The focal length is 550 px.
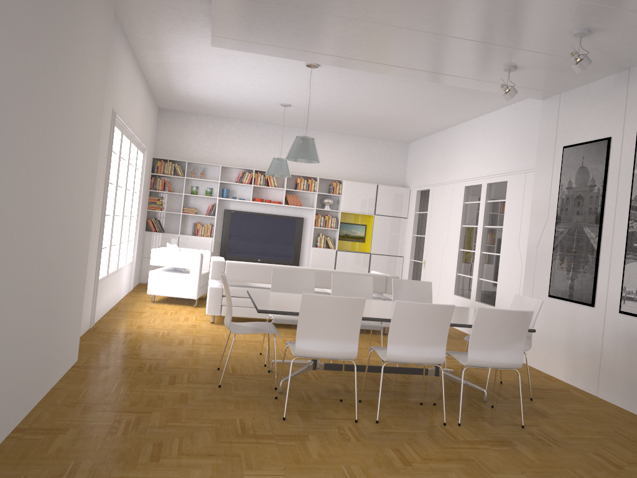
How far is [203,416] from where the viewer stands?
152 inches

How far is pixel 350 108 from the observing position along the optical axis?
9.40 m

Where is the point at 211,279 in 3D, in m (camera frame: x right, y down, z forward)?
(-1.42, 0.68, 7.28)

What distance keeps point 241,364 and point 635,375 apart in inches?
146

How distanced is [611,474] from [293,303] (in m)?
2.63

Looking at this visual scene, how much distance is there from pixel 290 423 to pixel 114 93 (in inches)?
171

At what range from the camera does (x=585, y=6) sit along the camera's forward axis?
14.1 ft

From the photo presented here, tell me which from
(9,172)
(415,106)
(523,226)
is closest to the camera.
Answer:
(9,172)

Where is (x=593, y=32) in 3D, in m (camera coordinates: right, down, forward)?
(2.38, -1.68, 4.77)

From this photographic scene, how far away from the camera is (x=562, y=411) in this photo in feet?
16.1

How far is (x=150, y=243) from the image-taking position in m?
10.8

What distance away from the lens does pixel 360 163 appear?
11994 millimetres

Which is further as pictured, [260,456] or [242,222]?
[242,222]

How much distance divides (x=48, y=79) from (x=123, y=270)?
5597 millimetres

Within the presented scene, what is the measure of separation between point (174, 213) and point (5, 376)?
794 centimetres

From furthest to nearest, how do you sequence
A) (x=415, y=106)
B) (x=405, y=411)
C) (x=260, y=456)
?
(x=415, y=106)
(x=405, y=411)
(x=260, y=456)

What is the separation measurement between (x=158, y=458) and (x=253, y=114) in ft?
27.5

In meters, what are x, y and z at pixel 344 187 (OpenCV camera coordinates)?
(0.55, -0.84, 11.53)

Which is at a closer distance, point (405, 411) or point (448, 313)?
point (448, 313)

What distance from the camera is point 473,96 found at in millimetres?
7870

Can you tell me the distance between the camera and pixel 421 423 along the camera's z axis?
165 inches

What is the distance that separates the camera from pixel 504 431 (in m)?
4.20

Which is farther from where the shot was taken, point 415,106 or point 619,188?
point 415,106
